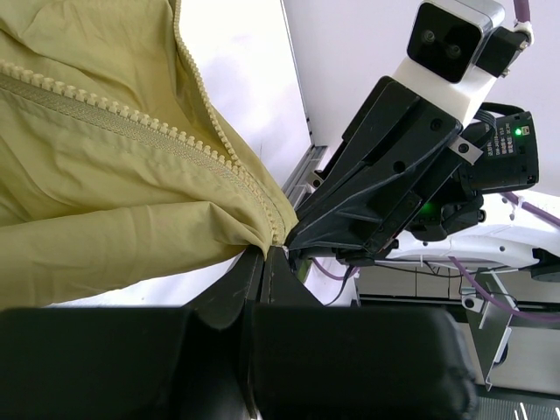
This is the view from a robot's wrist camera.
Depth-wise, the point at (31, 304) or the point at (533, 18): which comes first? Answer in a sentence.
The nearer one is the point at (31, 304).

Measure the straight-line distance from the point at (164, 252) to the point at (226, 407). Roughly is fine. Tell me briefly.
Around 9 centimetres.

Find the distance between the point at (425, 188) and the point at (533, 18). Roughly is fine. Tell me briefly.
Close to 52 centimetres.

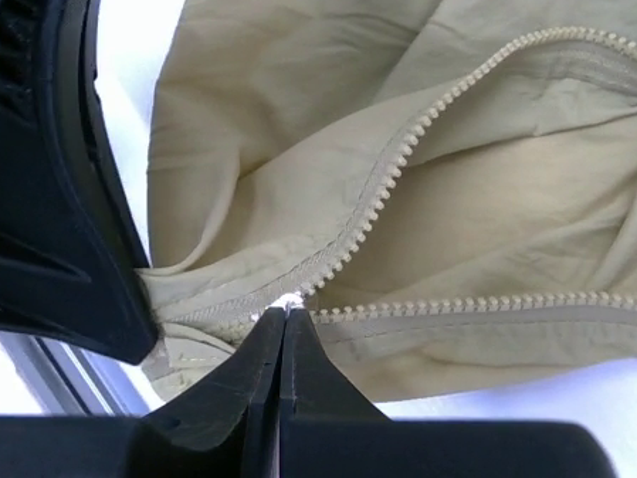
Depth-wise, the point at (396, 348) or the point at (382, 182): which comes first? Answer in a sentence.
The nearer one is the point at (382, 182).

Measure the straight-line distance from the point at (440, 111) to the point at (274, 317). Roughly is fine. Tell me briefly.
Around 10 centimetres.

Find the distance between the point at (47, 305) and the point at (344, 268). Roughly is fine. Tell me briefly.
Close to 11 centimetres.

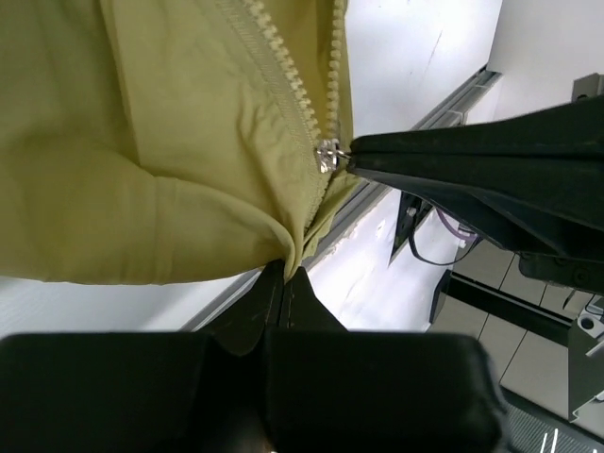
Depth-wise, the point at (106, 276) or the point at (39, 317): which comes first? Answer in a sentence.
The nearer one is the point at (106, 276).

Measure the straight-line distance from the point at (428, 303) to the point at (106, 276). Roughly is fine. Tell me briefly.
Around 77 centimetres.

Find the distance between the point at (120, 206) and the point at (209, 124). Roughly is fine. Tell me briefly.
Close to 4 centimetres.

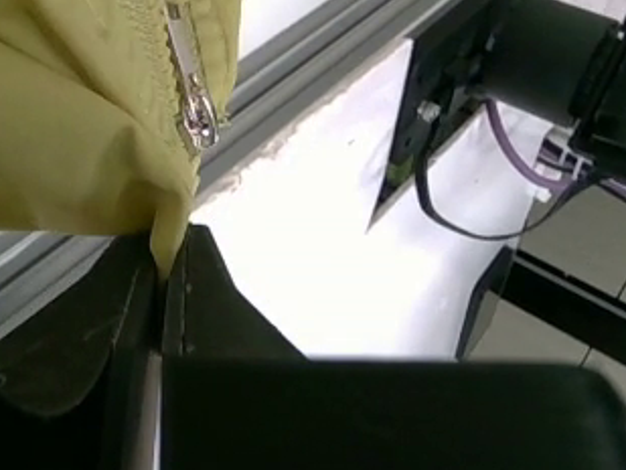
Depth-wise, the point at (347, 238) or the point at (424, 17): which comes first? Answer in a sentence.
The nearer one is the point at (424, 17).

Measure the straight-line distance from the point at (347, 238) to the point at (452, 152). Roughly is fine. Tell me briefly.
Around 13 centimetres.

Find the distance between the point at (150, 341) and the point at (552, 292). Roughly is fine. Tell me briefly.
Close to 314 centimetres.

